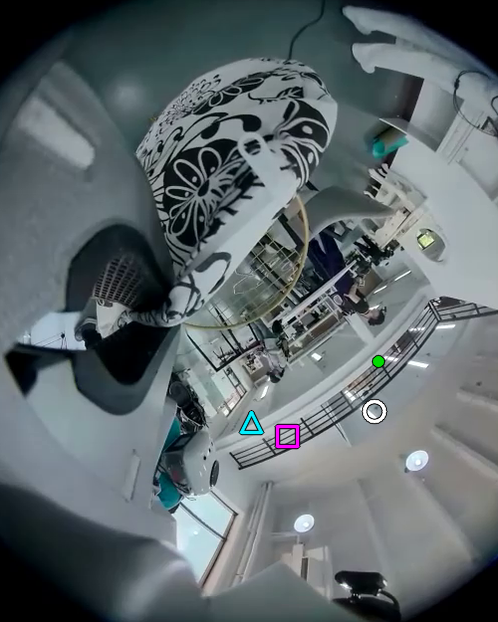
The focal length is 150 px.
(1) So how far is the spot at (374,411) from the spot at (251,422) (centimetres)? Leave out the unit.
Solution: 464
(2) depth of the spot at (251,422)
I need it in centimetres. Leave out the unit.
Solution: 353
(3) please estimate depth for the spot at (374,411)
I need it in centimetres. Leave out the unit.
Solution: 391
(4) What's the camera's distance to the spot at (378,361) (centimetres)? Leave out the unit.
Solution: 322
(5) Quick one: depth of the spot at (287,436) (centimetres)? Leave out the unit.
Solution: 328
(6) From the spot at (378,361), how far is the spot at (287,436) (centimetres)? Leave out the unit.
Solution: 321
